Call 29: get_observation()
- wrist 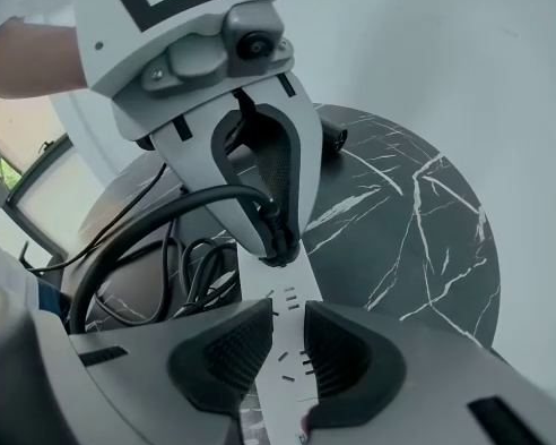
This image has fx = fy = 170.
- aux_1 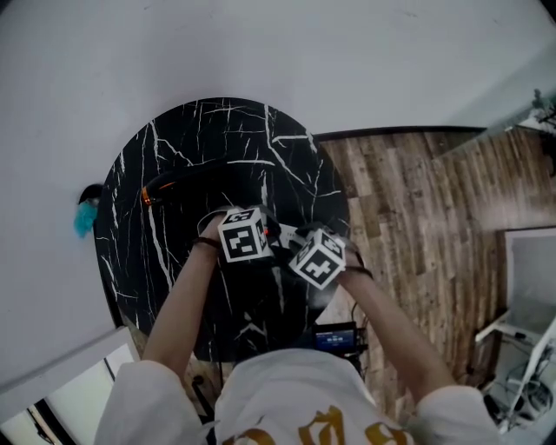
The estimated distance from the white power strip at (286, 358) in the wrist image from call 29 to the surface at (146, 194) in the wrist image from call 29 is 330 mm.
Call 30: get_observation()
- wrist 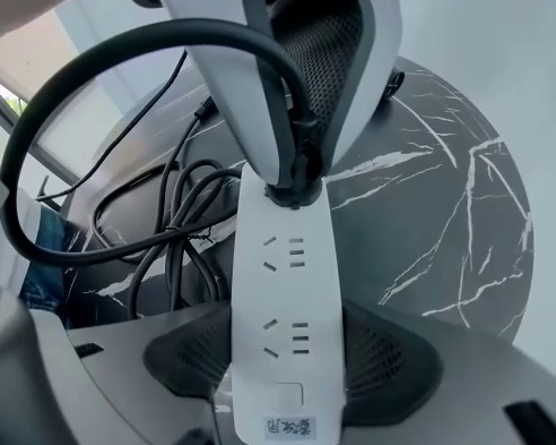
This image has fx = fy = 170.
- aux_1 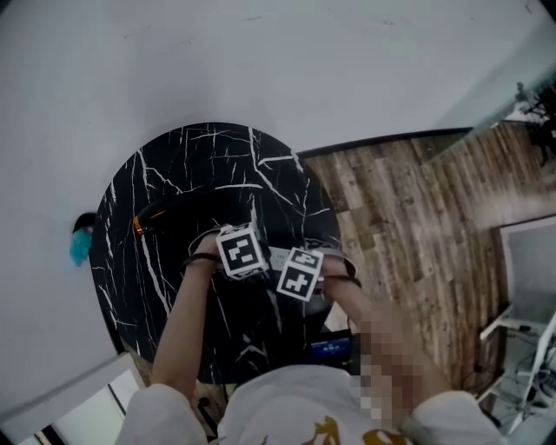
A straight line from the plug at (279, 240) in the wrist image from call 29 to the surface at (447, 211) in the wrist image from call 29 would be 216 mm long.
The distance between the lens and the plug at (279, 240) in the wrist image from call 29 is 125 mm.
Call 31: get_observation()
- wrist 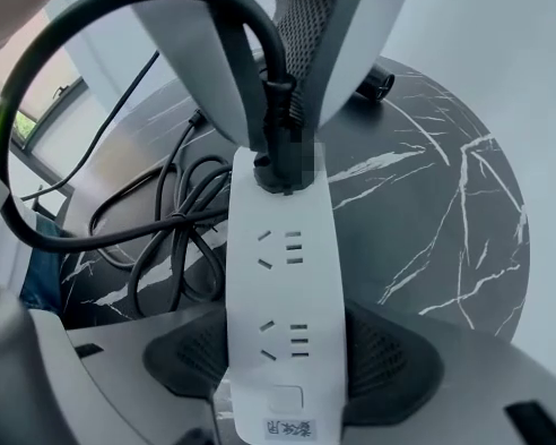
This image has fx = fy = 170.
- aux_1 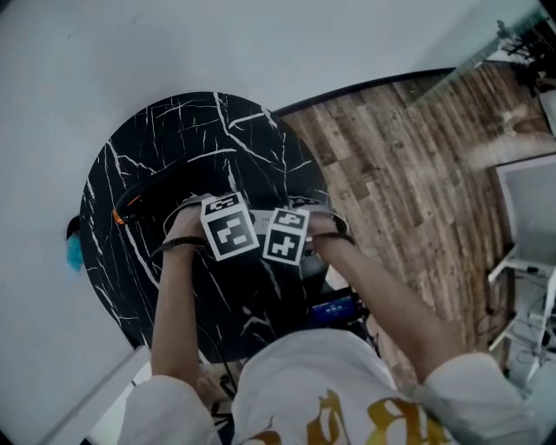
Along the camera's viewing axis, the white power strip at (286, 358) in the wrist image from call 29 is 87 mm out.
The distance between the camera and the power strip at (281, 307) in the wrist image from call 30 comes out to 81 mm.
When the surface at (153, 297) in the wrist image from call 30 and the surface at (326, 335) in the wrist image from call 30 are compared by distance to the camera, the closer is the surface at (326, 335) in the wrist image from call 30.
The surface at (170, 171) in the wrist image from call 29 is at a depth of 297 mm.
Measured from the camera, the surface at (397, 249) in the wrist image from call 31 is 103 mm away.
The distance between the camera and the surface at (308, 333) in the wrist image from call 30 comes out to 74 mm.
